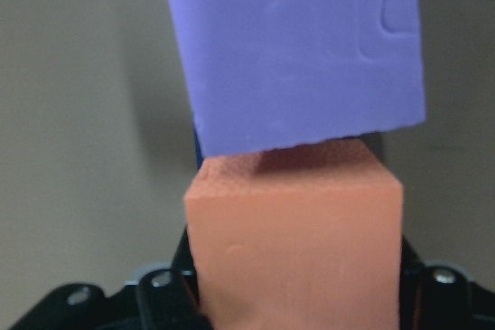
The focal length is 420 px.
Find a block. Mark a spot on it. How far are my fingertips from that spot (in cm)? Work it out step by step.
Where the fingertips would meet: at (290, 235), depth ≈ 15.9 cm
Block: at (295, 227), depth ≈ 11.1 cm
Ahead = object depth - fingertip depth = 11.1 - 15.9 = -4.8 cm
Right of the fingertips ≈ -0.2 cm
Down from the fingertips ≈ -1.4 cm
Distance = √(ahead² + right² + down²) = √((-4.8)² + (-0.2)² + (-1.4)²) = 5.0 cm
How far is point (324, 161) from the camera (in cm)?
12.9
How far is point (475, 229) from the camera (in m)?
0.177
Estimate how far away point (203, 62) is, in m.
0.104
